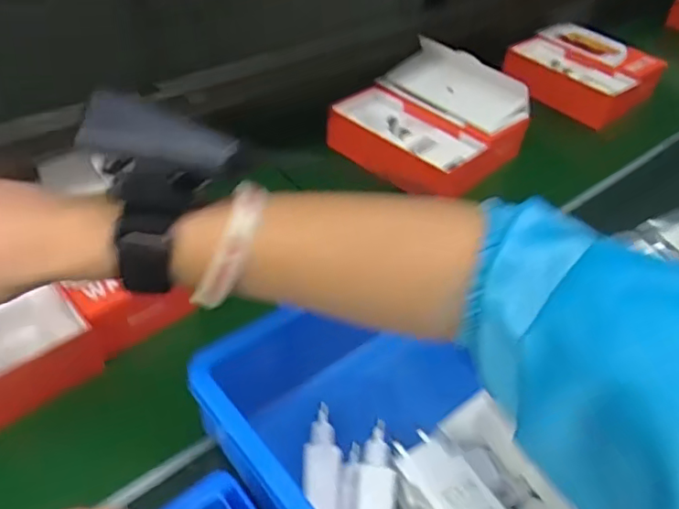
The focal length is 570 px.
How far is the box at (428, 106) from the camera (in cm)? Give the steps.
Edges: (327, 144), (528, 92)
Physical size: about 25.1 cm
Size in the image = sqrt((528 - 327)^2 + (144 - 92)^2) = 208 px
Distance = focal length * physical size / size in the image = 570 * 25.1 / 208 = 68.8 cm
